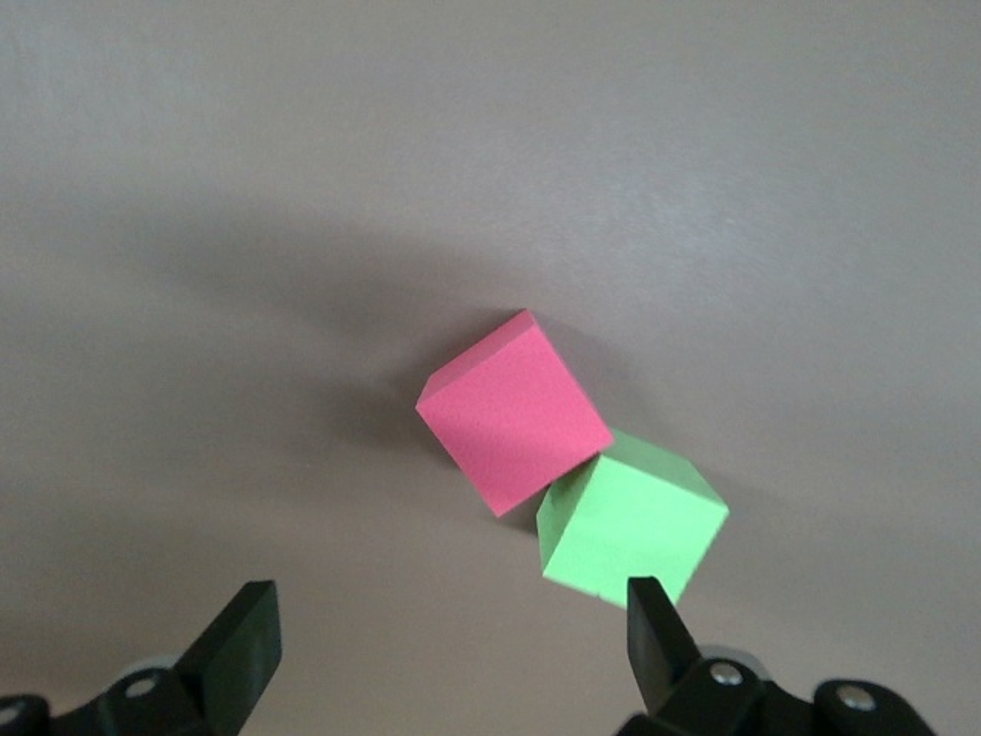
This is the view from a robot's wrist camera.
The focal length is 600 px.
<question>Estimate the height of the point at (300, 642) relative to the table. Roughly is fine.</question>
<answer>Its height is 0 cm.</answer>
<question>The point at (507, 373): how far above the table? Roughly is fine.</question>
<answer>Its height is 6 cm.</answer>
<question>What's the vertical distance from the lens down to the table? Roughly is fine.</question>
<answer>It's 28 cm up.</answer>
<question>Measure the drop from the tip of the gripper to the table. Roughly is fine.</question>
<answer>The drop is 14 cm.</answer>
